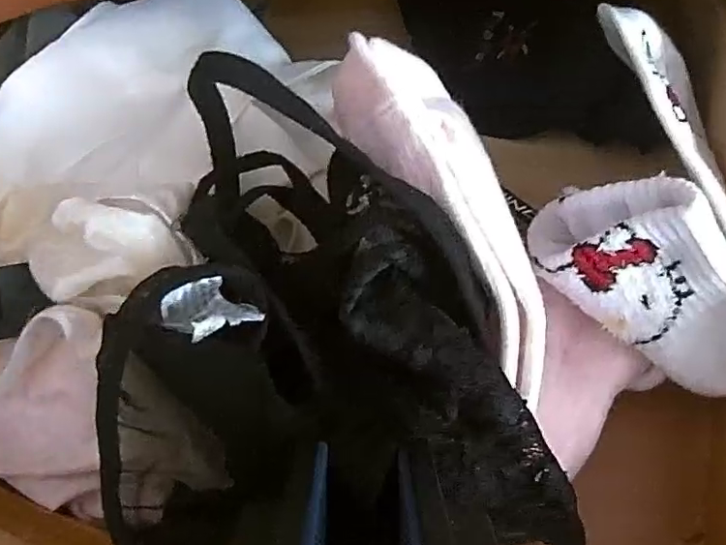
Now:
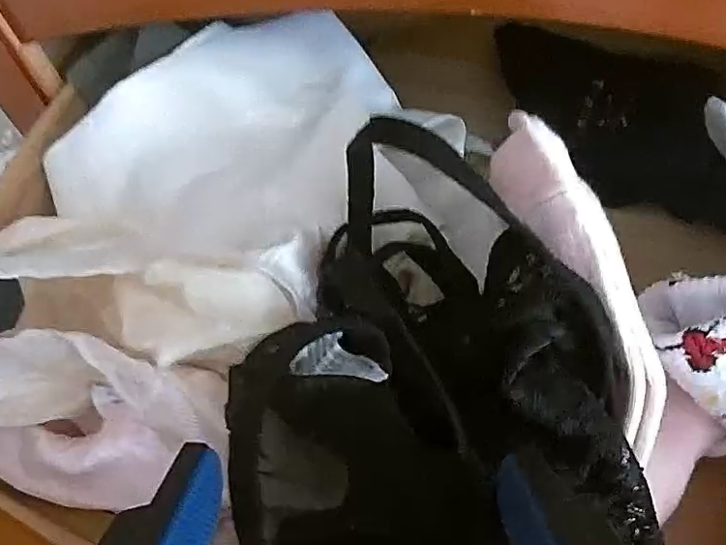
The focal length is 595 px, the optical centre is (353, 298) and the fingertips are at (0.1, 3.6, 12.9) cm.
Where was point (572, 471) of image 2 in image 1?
[438, 413]
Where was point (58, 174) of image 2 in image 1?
out of view
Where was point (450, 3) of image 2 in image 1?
out of view
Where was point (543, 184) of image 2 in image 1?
[375, 99]
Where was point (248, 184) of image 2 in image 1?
[133, 153]
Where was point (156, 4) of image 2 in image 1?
out of view
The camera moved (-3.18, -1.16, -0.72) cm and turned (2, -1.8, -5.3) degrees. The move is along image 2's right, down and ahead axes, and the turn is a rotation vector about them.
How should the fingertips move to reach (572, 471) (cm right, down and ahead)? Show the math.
Match in image 1: (438, 413)
Lens distortion: too large to triangulate
Depth by eye ≈ 12.8 cm
Right of the camera ≈ 5.1 cm
Down from the camera ≈ 4.1 cm
Offset = (right, down, depth) - fingertips = (5.1, 4.1, 12.8) - (0.1, 3.6, 12.9) = (5.0, 0.5, -0.1) cm
Between the fingers? maybe
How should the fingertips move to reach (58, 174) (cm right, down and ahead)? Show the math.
Match in image 1: out of view, so can't triangulate
Depth by eye ≈ 25.2 cm
Right of the camera ≈ -13.9 cm
Down from the camera ≈ -5.8 cm
Offset = (right, down, depth) - fingertips = (-13.9, -5.8, 25.2) - (0.1, 3.6, 12.9) = (-14.0, -9.4, 12.3) cm
Between the fingers? no
